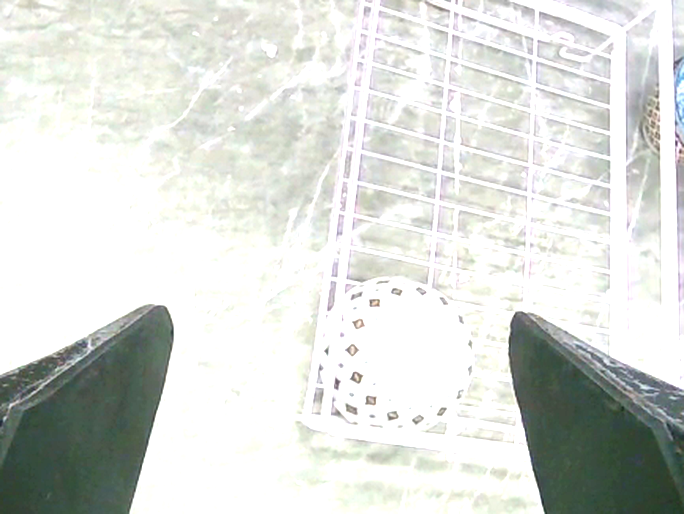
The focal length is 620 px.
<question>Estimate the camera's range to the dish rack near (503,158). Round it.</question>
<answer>Around 58 cm</answer>
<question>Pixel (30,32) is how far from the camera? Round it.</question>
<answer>Around 48 cm</answer>
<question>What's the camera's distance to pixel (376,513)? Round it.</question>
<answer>Around 48 cm</answer>
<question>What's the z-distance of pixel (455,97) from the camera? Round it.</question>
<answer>Around 57 cm</answer>
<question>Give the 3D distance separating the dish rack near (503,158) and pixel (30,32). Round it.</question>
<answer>Around 41 cm</answer>
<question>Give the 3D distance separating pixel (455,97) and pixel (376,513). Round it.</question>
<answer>Around 37 cm</answer>
